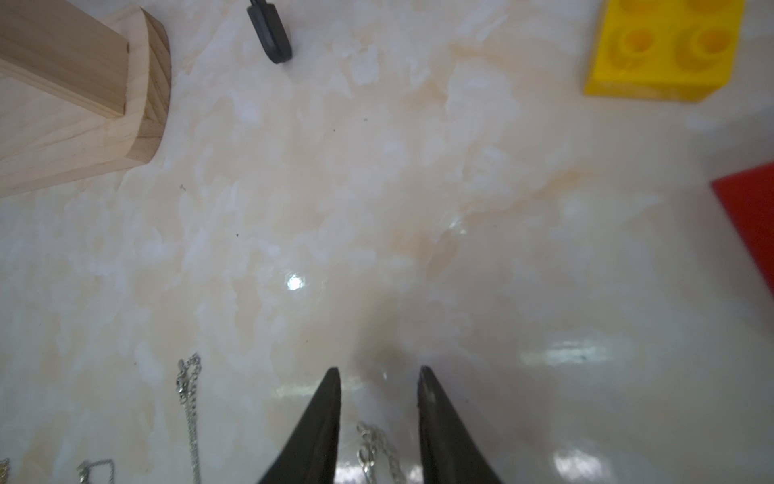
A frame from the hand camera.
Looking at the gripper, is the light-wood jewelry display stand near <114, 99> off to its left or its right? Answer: Left.
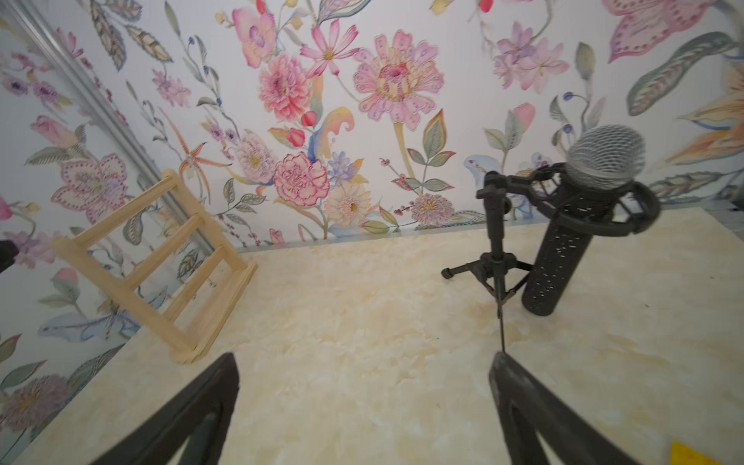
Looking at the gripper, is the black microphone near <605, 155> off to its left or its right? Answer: Right.
